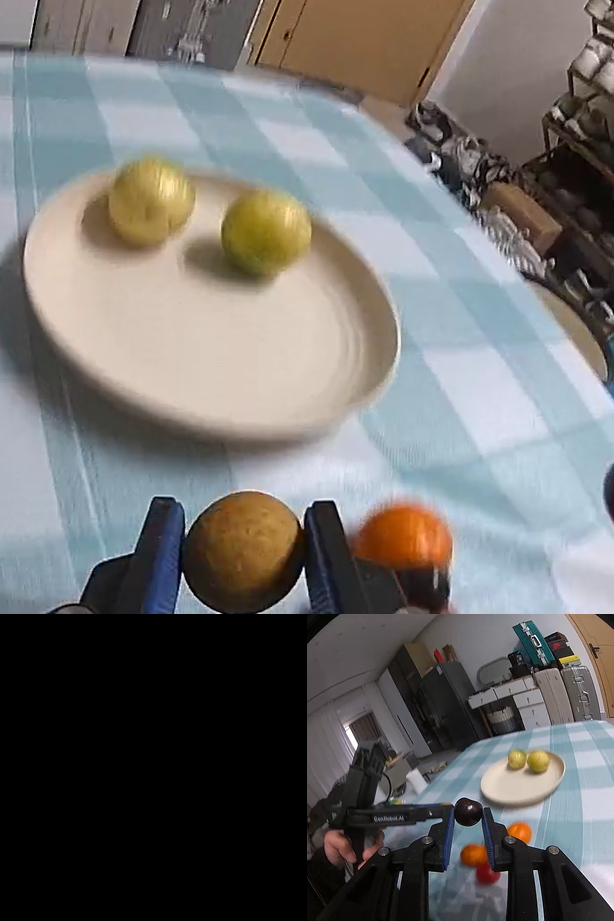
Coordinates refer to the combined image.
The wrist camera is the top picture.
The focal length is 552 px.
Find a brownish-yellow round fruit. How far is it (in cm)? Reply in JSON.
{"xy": [245, 555], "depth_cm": 11.0}
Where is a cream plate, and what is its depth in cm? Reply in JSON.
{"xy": [208, 348], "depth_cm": 27.2}
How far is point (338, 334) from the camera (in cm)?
31.2
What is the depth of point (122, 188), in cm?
27.7
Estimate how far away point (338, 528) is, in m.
0.111
